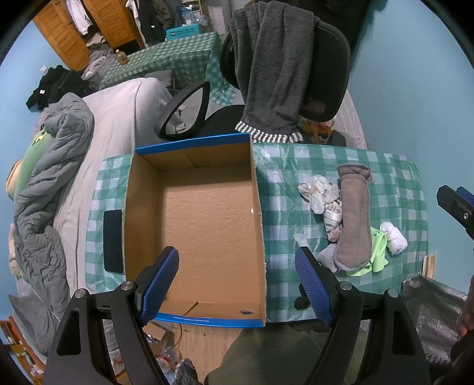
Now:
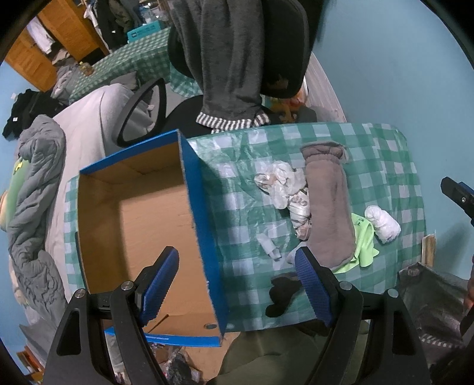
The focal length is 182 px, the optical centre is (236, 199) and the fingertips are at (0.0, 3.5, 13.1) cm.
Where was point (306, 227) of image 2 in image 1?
[337, 231]
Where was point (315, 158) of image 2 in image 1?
[350, 176]
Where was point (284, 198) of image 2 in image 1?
[321, 205]
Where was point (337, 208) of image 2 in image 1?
[362, 219]
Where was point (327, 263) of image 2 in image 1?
[350, 263]
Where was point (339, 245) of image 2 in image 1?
[360, 250]
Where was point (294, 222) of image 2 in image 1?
[328, 226]
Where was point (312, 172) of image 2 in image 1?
[347, 187]
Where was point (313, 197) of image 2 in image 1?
[347, 206]
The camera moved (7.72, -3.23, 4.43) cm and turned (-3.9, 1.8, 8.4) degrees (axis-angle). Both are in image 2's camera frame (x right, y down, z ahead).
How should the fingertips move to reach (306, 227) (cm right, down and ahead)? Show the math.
In image 1: (337, 231)
Lens distortion: too large to triangulate
Depth ≈ 27.1 cm
Right of the camera ≈ 11.1 cm
Down from the camera ≈ 4.4 cm
From the fingertips = (right, down, depth) - fingertips = (11.1, 4.4, 27.1) - (0.0, 3.5, 13.1) = (11.1, 0.9, 14.0) cm
Between the fingers? no
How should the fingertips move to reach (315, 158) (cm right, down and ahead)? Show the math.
In image 1: (350, 176)
Lens distortion: too large to triangulate
Depth ≈ 25.7 cm
Right of the camera ≈ 12.3 cm
Down from the camera ≈ -6.4 cm
From the fingertips = (right, down, depth) - fingertips = (12.3, -6.4, 25.7) - (0.0, 3.5, 13.1) = (12.3, -9.9, 12.6) cm
Between the fingers? no
